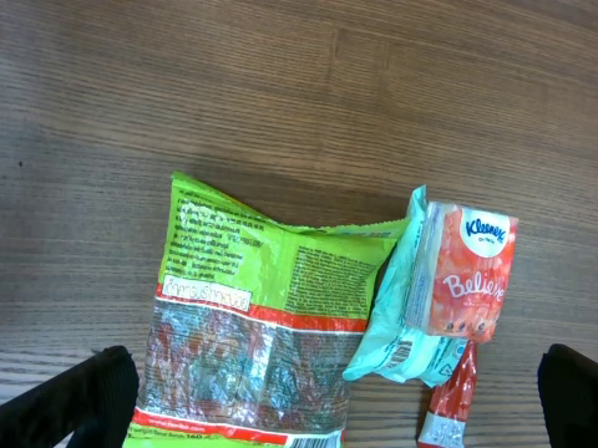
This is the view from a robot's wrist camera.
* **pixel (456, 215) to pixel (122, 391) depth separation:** 115 mm.
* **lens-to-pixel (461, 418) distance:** 274 mm.
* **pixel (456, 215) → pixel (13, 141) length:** 244 mm.
